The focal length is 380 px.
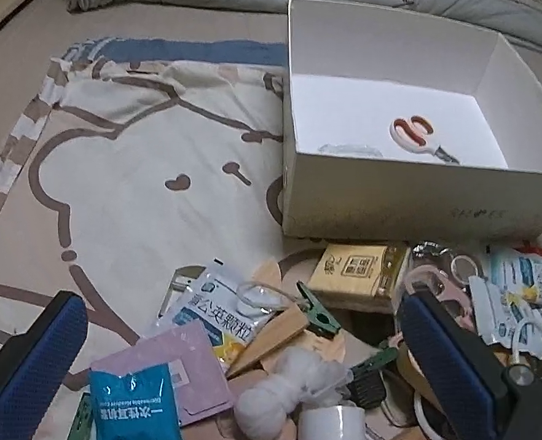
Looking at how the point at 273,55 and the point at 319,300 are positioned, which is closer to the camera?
the point at 319,300

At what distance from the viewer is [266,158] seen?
40.6 cm

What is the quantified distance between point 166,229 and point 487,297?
0.944 feet

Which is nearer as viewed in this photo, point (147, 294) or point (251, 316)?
point (251, 316)

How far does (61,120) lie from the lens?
1.234 ft

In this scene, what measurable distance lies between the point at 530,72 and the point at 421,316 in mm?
428

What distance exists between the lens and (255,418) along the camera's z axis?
0.204 m

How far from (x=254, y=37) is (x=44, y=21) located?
429 millimetres

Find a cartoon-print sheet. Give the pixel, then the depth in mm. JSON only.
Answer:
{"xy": [134, 160], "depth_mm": 381}

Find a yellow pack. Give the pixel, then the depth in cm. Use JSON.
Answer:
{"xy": [362, 274], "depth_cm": 28.3}

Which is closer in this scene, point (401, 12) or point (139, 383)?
point (139, 383)

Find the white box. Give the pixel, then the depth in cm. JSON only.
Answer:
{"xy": [435, 197], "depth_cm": 29.3}

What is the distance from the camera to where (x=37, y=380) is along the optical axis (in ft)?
0.244

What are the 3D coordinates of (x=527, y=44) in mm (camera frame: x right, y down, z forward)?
(657, -416, 710)

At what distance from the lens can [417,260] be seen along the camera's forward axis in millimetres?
318

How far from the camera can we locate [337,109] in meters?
0.455

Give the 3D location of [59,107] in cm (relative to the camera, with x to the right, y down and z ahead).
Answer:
(-25.1, -13.0, 38.3)

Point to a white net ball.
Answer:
(282, 394)

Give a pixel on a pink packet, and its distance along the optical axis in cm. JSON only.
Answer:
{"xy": [177, 372], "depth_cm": 23.6}

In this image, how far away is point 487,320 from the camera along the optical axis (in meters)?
0.255

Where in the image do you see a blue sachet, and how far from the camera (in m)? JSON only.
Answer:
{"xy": [137, 412], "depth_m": 0.213}

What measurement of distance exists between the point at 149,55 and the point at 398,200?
40.5 centimetres

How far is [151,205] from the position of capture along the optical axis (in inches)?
13.79
